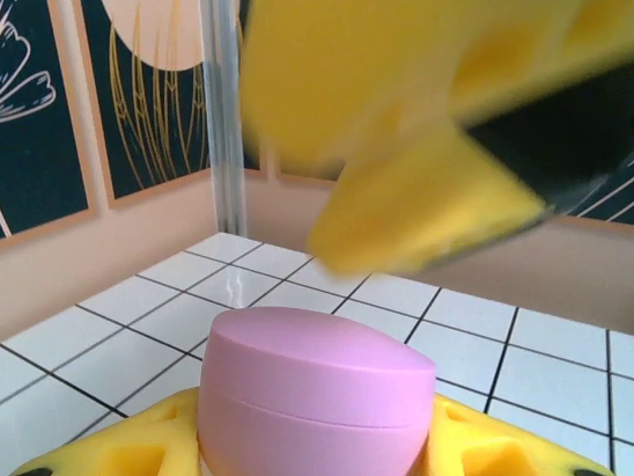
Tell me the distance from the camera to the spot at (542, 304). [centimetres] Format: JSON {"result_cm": 64.8}
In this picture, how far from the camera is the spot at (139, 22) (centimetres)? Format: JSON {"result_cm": 61.7}
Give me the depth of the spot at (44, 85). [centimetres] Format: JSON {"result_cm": 51.5}
